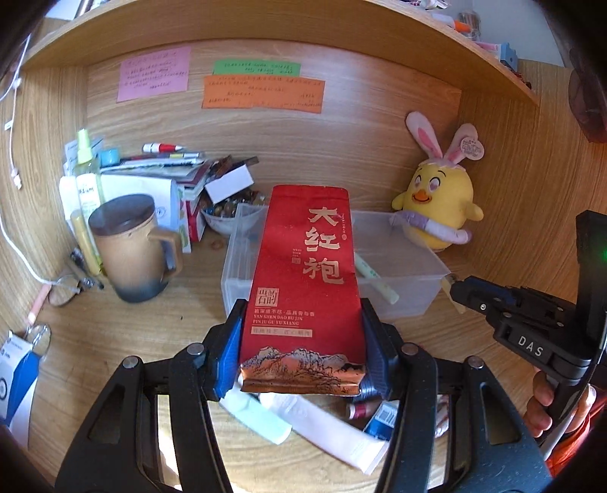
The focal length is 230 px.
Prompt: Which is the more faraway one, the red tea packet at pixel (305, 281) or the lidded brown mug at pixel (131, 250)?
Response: lidded brown mug

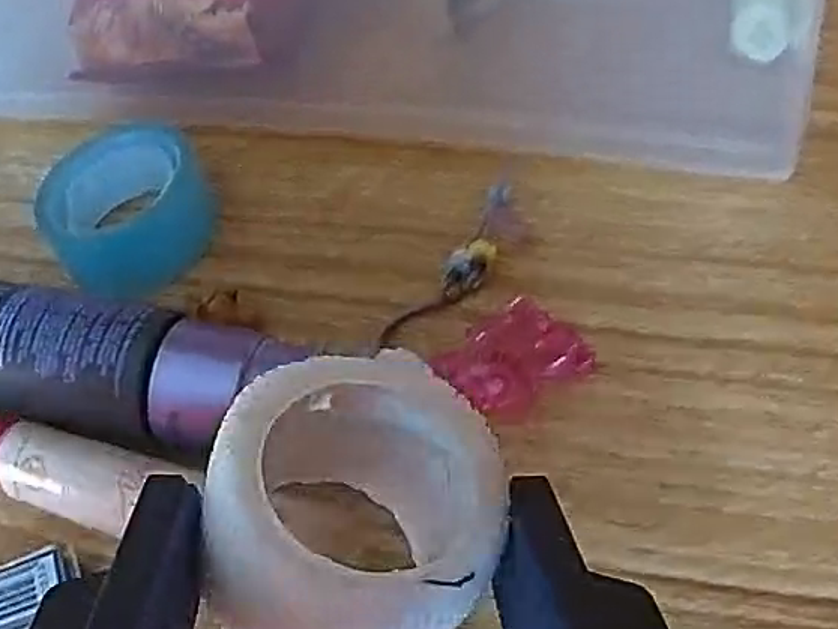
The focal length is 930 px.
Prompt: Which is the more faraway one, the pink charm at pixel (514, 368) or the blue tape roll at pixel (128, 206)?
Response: blue tape roll

